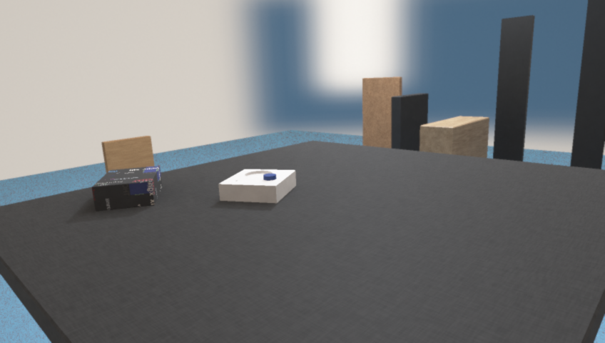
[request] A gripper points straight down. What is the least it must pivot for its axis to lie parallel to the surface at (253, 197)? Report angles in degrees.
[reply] 0 deg
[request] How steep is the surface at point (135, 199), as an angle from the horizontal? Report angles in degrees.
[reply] 90 deg
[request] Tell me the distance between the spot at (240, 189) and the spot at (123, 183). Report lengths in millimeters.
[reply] 189 mm
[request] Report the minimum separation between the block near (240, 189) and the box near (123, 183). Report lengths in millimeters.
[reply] 106 mm
